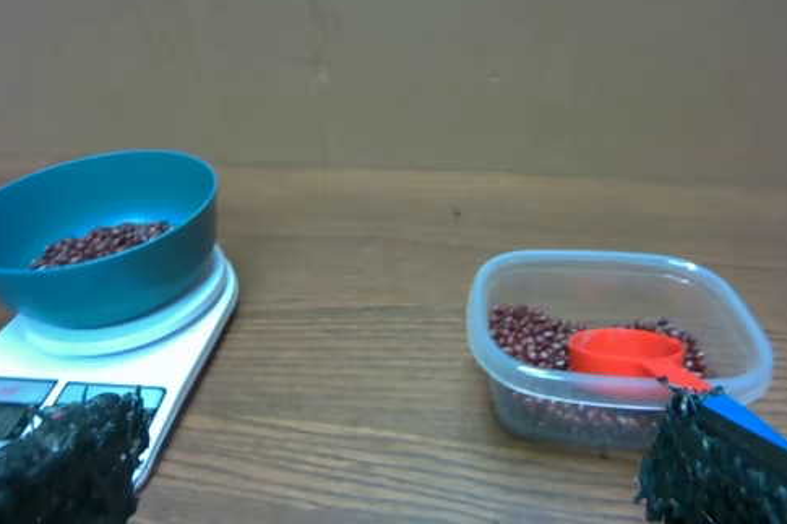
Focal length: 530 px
The scale located at x=43, y=367: nearer than 700 millimeters to the end effector's fingertips? Answer yes or no.
Yes

Along the approach vector, what's the offset from the TCP to the bowl located at x=125, y=185? Tell me briefly.
Estimated 339 millimeters.

In the left-right direction, how far is the bowl located at x=125, y=185 from the fingers? Tell me briefly.
Probably 235 millimeters left.

